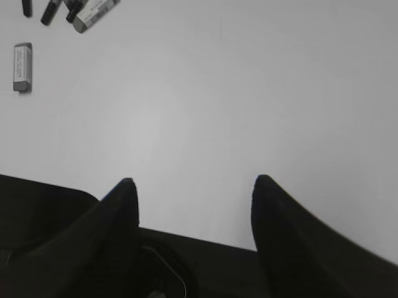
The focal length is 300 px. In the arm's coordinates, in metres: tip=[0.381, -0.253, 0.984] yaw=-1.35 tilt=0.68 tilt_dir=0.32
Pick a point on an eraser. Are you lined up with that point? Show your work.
Eraser: at (22, 66)
Going straight down, the gripper lands at: (210, 209)
Gap right in the image: about -0.200 m
Gap up in the image: about 0.156 m
Image right, in the arm's axes = (cos(yaw), sin(yaw)) = (cos(-1.35), sin(-1.35)) = (0.219, -0.976)
Image up, in the arm's axes = (-sin(yaw), cos(yaw)) = (0.976, 0.219)
Move = gap right * image right + gap up * image up = -0.200 * (0.219, -0.976) + 0.156 * (0.976, 0.219) = (0.108, 0.229) m
Goal = tip + move = (0.381, -0.253) + (0.108, 0.229) = (0.489, -0.024) m
Length of the move = sqrt(0.108^2 + 0.229^2) = 0.253 m
Lined up (within 0.02 m)? 0.253 >= 0.02, so no
